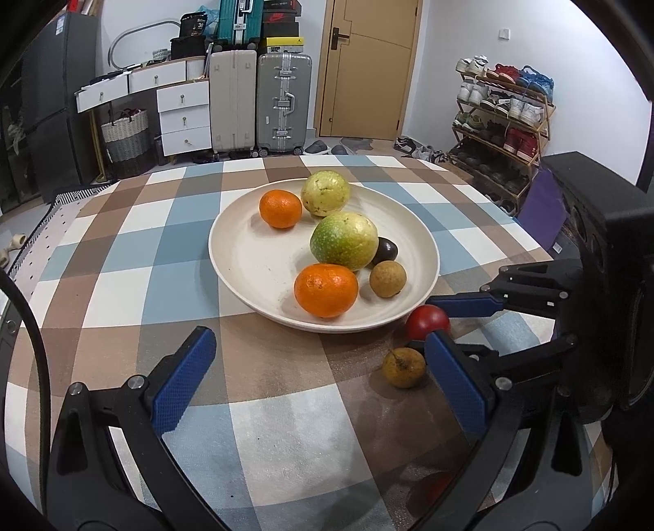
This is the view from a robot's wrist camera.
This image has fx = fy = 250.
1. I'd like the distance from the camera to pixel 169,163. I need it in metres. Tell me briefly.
Pixel 169,163 appears at a camera distance of 1.617m.
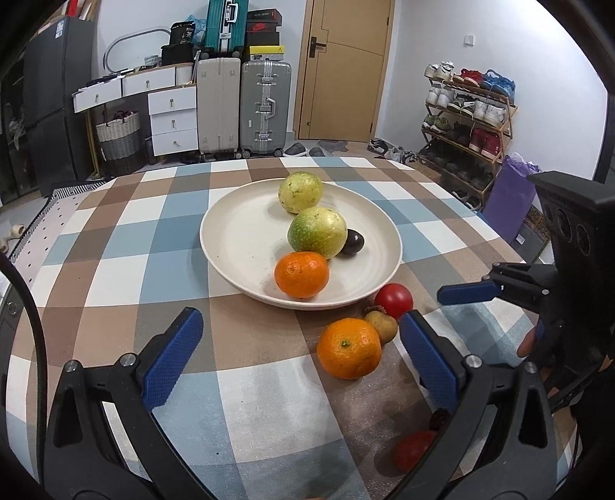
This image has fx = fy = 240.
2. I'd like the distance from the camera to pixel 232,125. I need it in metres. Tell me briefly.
Pixel 232,125 appears at a camera distance of 1.629m.
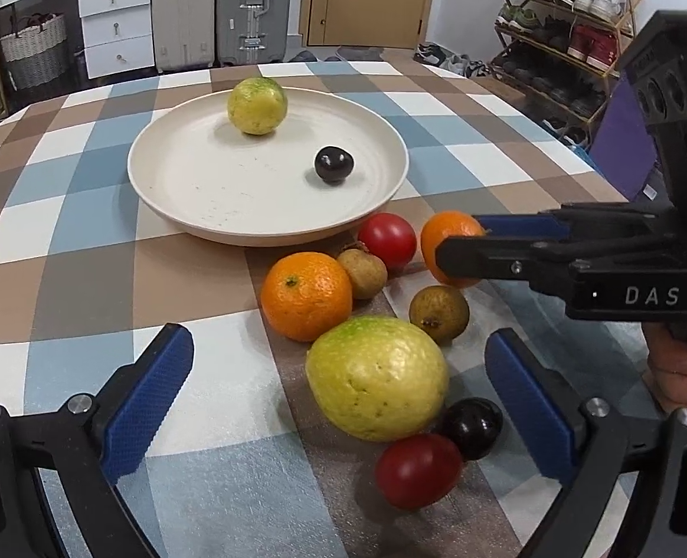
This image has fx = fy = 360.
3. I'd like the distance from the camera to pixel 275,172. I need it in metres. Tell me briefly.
Pixel 275,172 appears at a camera distance of 0.280m.
